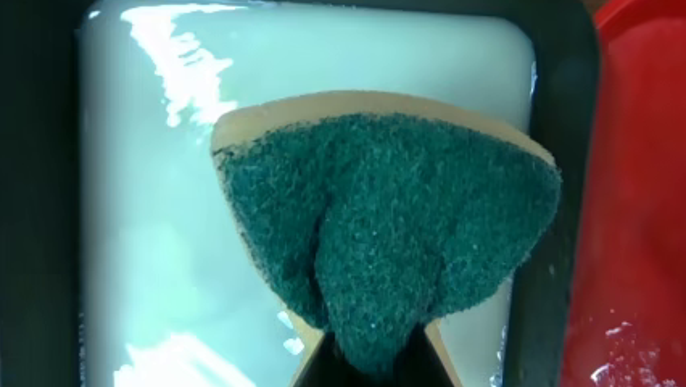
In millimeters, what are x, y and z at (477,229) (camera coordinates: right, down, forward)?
(21, 6, 81)

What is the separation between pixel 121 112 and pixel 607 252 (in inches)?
7.67

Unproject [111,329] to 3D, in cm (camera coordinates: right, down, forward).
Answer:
(-9.3, 5.5, 22.1)

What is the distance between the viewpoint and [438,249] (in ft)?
0.265

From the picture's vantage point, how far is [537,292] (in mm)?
182

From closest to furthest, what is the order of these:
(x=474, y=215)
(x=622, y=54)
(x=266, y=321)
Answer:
1. (x=474, y=215)
2. (x=622, y=54)
3. (x=266, y=321)

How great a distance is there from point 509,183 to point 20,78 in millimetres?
166

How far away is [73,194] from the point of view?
8.15 inches

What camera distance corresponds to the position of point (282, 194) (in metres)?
0.076

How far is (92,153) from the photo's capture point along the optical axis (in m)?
0.206

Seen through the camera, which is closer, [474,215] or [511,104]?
[474,215]

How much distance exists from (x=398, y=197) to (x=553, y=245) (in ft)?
0.373

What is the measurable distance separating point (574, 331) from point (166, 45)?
193 mm

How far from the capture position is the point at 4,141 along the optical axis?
172mm

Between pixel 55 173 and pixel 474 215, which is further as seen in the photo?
pixel 55 173

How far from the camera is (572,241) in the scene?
6.30 inches

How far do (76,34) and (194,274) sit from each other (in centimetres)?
10.1

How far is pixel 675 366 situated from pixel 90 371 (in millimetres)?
239

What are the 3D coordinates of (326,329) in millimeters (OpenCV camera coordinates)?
(-3, 22, 85)

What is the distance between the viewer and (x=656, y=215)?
19.4 centimetres

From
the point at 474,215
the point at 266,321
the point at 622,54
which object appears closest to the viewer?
the point at 474,215

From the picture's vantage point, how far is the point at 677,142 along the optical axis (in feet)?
0.615

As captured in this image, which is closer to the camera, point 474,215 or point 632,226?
point 474,215
